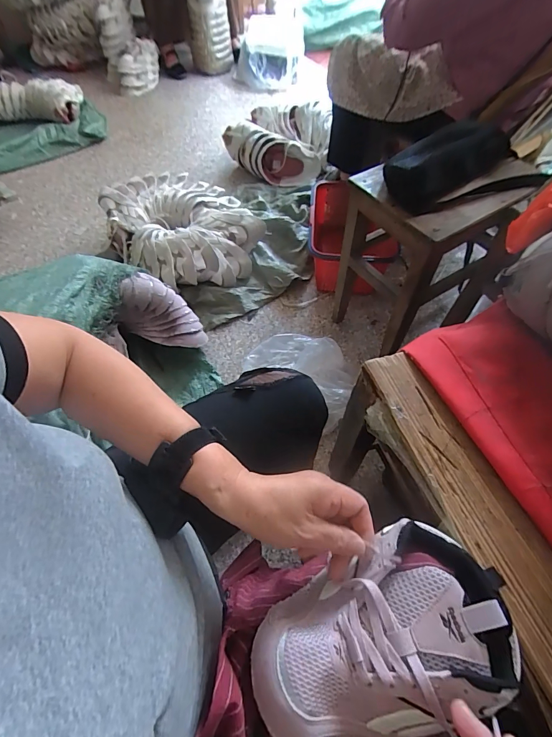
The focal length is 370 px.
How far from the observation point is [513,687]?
25.8cm

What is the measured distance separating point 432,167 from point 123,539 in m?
0.684

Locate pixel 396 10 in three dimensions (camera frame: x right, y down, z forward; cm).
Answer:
(26.1, -77.4, 79.4)

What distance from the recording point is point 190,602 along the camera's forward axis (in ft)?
1.008

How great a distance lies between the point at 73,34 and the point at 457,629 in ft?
8.689

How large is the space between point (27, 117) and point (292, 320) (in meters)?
1.591

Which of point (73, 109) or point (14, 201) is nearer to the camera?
point (14, 201)

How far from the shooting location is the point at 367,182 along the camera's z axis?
0.701 metres

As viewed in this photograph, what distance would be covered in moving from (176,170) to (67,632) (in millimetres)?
1625

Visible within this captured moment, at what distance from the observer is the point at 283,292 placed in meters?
1.110

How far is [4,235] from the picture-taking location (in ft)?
4.181

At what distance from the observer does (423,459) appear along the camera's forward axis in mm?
383

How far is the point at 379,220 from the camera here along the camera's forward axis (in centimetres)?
70.1

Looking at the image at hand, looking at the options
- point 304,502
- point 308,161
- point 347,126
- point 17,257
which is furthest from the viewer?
point 308,161

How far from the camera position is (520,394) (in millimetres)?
404

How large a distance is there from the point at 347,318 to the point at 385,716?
3.015 ft

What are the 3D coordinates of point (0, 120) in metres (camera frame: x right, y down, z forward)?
(-1.228, -1.108, 1.639)

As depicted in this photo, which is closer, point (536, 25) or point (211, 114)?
point (536, 25)

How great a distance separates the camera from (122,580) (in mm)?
216

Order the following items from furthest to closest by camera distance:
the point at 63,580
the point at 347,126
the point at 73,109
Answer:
1. the point at 73,109
2. the point at 347,126
3. the point at 63,580

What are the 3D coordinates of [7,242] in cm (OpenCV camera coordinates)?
(-92.0, -43.0, 125.7)

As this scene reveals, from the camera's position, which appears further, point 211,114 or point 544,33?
point 211,114
